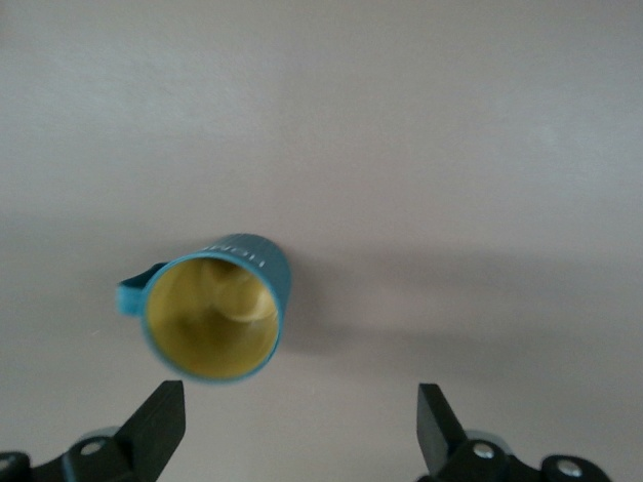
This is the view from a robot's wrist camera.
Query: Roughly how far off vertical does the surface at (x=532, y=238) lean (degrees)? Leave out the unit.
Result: 90
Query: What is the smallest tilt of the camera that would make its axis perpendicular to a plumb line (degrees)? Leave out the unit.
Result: 80
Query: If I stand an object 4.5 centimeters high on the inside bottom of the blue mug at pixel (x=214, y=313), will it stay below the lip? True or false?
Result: True
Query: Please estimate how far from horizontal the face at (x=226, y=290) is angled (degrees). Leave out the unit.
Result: 3
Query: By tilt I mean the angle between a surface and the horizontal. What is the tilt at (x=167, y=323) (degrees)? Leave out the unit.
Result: 82
